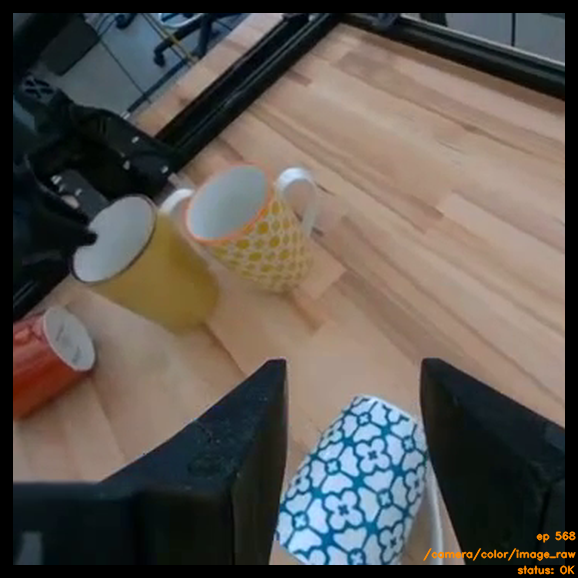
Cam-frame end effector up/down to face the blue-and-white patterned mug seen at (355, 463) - Down
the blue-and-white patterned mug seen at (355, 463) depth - 29.4cm
